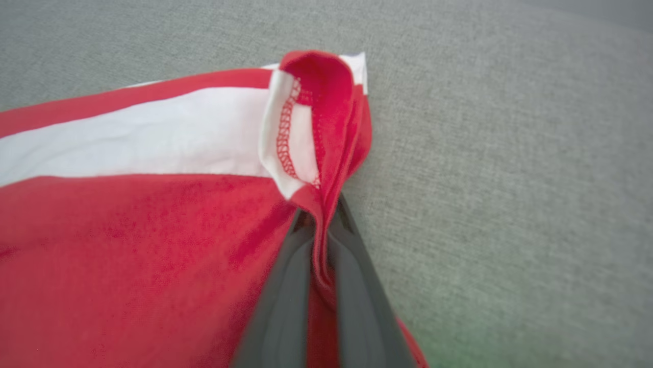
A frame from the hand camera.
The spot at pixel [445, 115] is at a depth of 0.107 m.
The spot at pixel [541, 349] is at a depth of 0.076 m.
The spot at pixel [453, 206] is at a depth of 0.093 m.
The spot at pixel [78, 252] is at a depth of 0.091 m.
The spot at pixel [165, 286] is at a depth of 0.085 m.
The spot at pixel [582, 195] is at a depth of 0.091 m.
